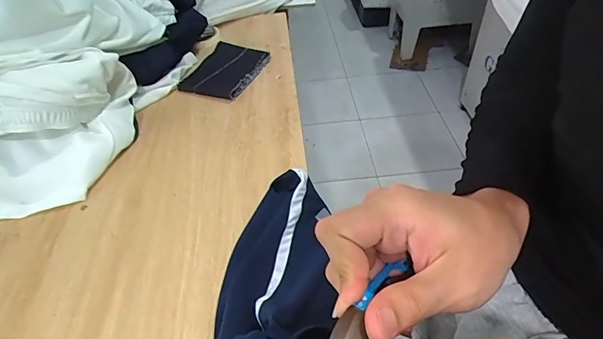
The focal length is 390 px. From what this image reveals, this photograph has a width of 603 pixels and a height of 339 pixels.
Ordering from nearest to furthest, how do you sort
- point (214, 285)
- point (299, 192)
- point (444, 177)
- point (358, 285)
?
point (358, 285), point (214, 285), point (299, 192), point (444, 177)

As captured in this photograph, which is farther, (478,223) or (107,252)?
(107,252)

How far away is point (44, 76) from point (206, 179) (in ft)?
0.946

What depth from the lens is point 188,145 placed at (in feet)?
2.246

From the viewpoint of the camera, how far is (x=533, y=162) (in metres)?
0.310

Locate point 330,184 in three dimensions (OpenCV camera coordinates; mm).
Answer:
(125, 64, 1703)

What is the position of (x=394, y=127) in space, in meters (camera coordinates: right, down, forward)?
(0.459, -0.206, 1.937)

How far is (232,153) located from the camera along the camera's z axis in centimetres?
66.1

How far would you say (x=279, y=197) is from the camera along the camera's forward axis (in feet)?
1.768

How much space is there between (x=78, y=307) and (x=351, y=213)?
1.376ft

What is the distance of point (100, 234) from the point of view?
551 mm

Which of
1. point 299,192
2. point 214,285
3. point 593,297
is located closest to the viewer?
point 593,297

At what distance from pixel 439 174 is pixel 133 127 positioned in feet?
4.532

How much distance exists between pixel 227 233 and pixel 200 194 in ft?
0.331

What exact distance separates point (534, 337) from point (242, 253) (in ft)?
1.055

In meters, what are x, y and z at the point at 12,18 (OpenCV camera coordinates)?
(-0.431, -0.225, 0.581)

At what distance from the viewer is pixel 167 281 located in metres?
0.491

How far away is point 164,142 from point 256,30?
1.336 ft

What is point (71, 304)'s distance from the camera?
0.477 meters

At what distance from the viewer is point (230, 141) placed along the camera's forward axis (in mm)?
683

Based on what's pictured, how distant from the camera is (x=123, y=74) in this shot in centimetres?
70.5

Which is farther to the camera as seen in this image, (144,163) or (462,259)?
(144,163)

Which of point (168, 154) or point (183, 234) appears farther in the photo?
point (168, 154)
